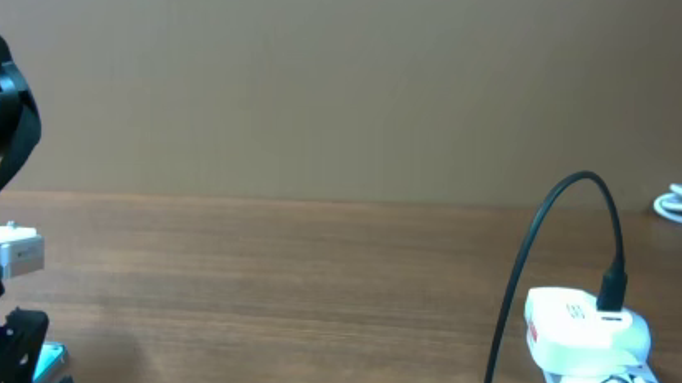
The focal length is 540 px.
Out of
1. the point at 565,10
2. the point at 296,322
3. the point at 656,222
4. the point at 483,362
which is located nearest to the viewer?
the point at 483,362

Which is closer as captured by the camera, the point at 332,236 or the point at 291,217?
the point at 332,236

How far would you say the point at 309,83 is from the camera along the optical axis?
23.55 inches

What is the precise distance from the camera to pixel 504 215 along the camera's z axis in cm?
61.3

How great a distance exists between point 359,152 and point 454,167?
0.370 ft

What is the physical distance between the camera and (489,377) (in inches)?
14.34

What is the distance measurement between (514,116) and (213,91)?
1.105ft

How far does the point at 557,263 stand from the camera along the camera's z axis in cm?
51.4

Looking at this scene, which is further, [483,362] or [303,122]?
[303,122]

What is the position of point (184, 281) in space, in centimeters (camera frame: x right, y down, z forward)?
(-14.2, 8.2, 48.1)

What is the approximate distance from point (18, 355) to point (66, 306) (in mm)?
172

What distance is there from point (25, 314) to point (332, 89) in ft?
1.274

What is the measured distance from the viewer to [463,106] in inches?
23.47

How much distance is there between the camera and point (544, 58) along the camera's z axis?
0.570 metres

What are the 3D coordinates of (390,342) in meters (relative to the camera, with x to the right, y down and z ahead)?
(0.038, 0.115, 0.402)

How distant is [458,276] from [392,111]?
209 millimetres

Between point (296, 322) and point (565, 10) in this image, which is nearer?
point (296, 322)

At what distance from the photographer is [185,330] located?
1.355 feet

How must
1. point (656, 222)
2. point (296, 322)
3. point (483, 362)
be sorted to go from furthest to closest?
point (656, 222)
point (296, 322)
point (483, 362)

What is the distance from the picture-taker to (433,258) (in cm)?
52.3

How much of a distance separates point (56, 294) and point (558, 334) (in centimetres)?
40.4

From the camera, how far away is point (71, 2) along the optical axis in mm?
582

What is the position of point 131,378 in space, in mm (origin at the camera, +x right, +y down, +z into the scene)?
(-145, 129, 363)
